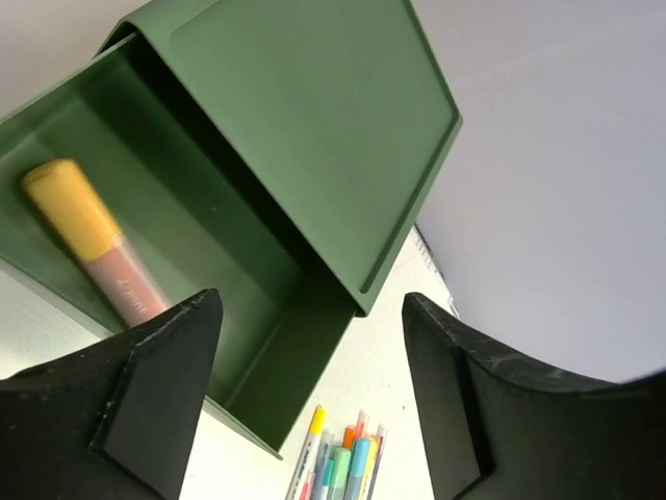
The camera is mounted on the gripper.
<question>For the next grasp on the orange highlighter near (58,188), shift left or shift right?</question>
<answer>Left</answer>
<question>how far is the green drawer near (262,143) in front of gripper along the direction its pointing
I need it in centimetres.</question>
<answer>8.1cm</answer>
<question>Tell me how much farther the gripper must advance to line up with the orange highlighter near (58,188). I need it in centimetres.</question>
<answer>5.6cm</answer>
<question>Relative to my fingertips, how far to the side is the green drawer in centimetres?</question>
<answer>Left by 2.5cm</answer>
